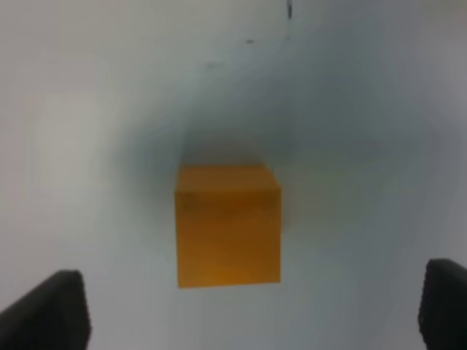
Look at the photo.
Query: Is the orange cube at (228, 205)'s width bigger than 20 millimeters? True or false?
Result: True
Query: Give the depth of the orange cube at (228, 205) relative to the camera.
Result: 16 centimeters
